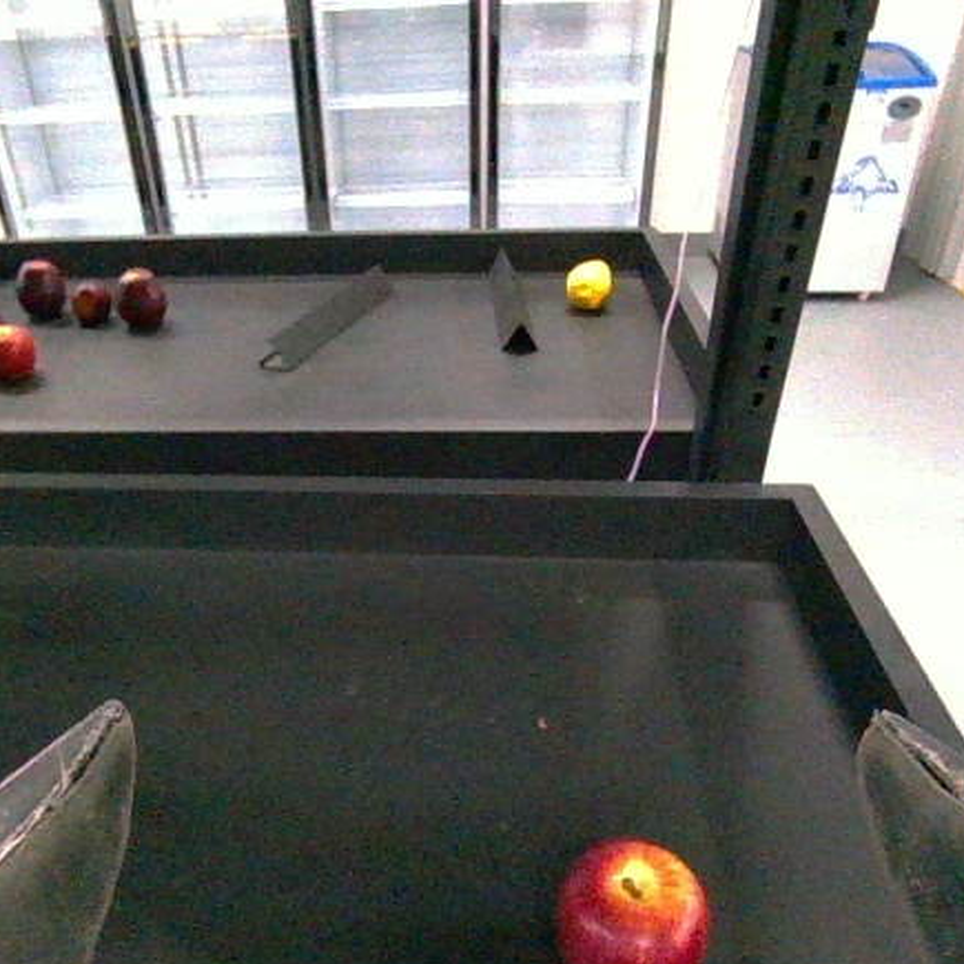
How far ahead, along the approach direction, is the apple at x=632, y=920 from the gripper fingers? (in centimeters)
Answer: 21.2cm.
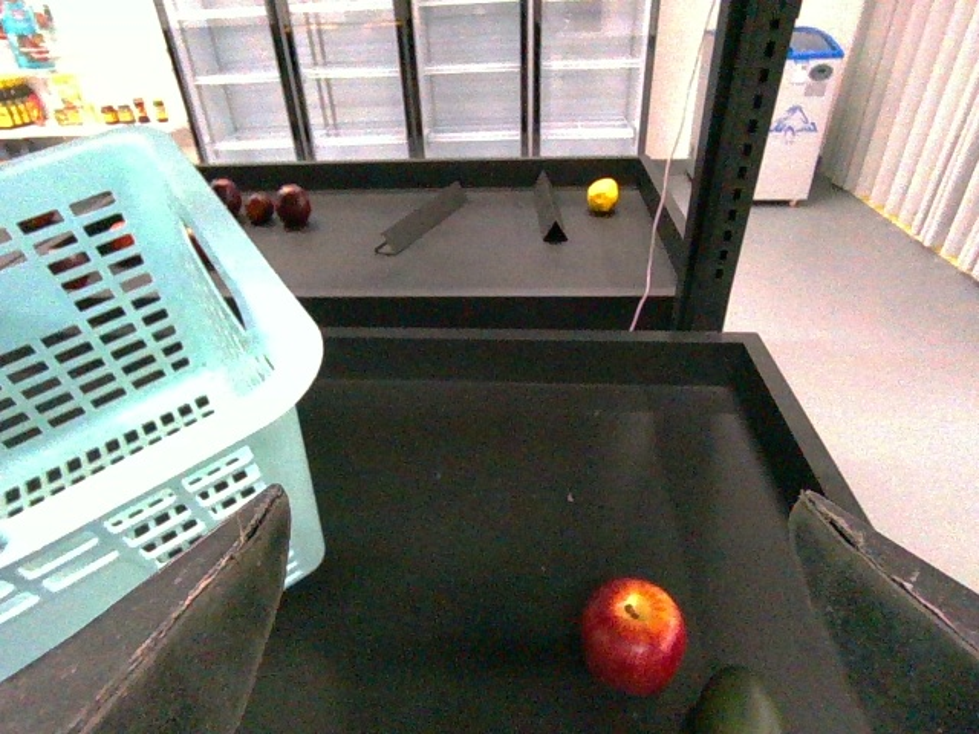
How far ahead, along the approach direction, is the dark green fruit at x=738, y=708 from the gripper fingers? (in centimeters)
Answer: 16.9cm.
